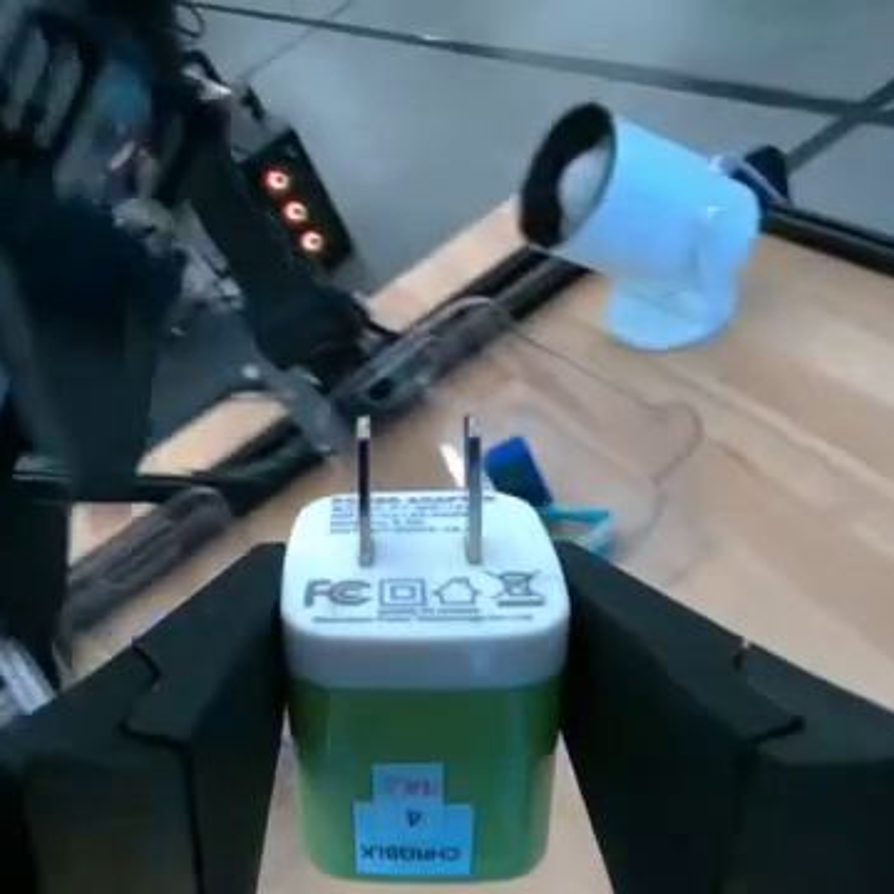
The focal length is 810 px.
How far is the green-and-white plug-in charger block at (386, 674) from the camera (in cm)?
8.7
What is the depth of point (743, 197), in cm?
59.6
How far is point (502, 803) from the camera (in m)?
0.09
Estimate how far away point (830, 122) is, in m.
2.12
